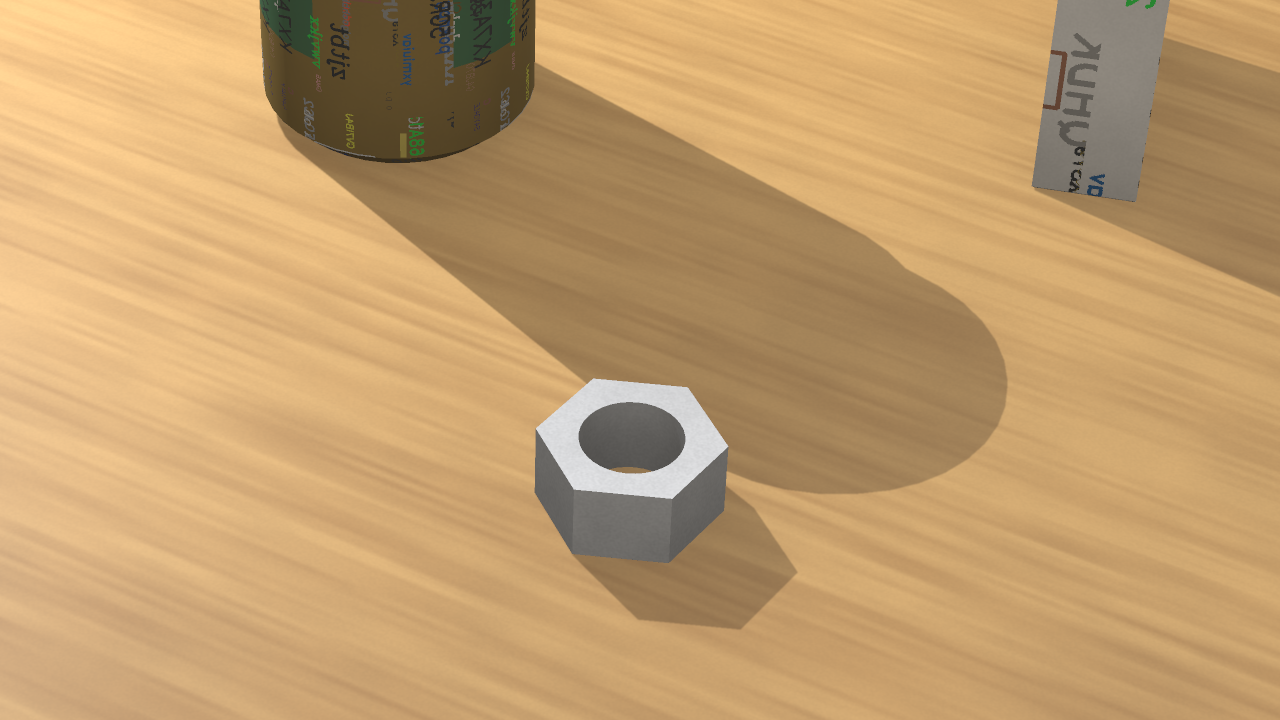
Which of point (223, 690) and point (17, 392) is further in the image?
point (17, 392)

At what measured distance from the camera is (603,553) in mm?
742

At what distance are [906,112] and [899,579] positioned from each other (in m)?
0.181

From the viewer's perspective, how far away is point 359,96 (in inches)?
32.78

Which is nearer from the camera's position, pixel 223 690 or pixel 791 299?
pixel 223 690

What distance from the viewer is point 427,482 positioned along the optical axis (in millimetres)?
760

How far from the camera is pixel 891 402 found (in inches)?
30.99

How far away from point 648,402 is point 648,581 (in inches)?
1.71

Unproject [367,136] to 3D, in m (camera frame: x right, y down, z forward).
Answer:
(-0.071, -0.058, 0.841)

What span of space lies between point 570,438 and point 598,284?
8.4 centimetres

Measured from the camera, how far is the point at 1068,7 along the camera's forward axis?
81.6cm

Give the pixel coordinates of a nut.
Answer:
[626,500]

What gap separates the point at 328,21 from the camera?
0.821 meters

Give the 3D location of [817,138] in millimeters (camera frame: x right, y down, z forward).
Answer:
(47, -59, 868)

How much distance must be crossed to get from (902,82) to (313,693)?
27.4 cm

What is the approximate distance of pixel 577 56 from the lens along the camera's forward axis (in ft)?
2.928

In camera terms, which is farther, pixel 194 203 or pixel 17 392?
pixel 194 203

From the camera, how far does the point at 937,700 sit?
71.2 cm
